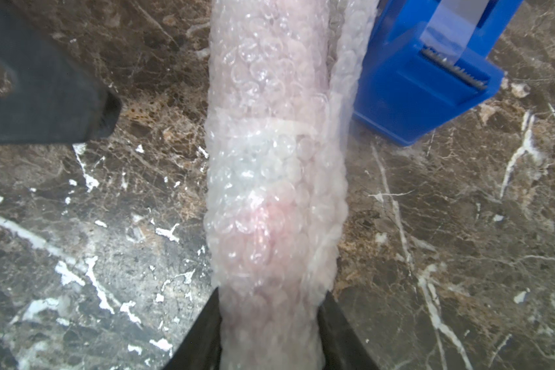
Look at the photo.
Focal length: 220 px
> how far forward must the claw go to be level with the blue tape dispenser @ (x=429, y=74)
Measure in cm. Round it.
5 centimeters more.
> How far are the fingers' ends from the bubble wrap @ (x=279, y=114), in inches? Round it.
Something like 3 inches.
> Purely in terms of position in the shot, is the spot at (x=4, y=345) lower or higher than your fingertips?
The spot at (x=4, y=345) is lower in the shot.
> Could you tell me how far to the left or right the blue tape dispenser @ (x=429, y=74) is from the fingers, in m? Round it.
Should be 0.07 meters to the right.
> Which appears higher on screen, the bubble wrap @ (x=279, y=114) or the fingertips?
In the photo, the bubble wrap @ (x=279, y=114) appears higher than the fingertips.
